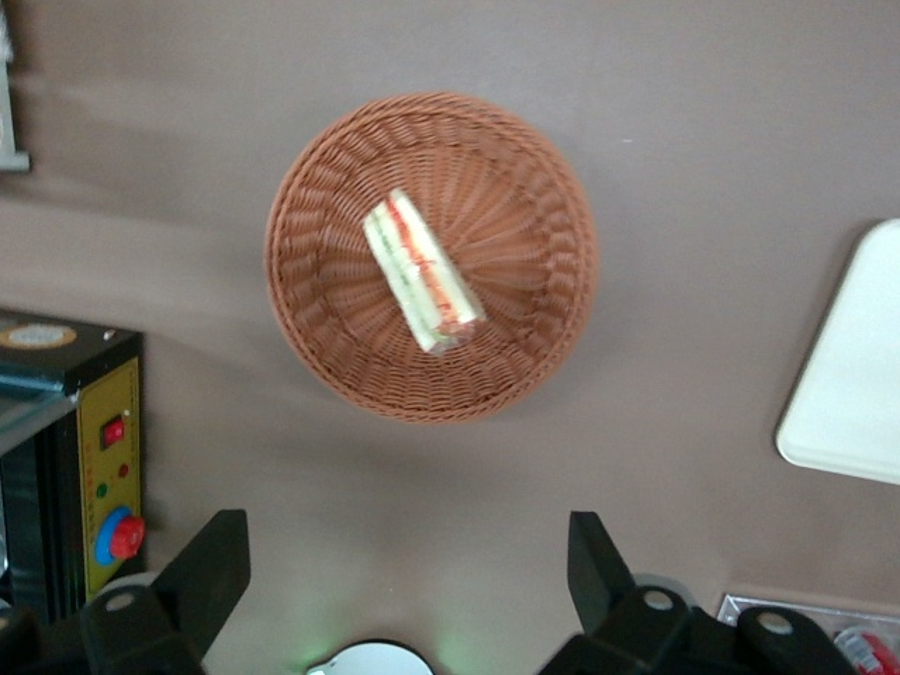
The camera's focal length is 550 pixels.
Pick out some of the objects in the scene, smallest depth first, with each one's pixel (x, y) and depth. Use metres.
- wrapped sandwich: [438, 307], 0.428 m
- black and yellow machine: [71, 432], 0.469 m
- brown wicker basket: [513, 217], 0.507 m
- white tray: [843, 414], 0.574 m

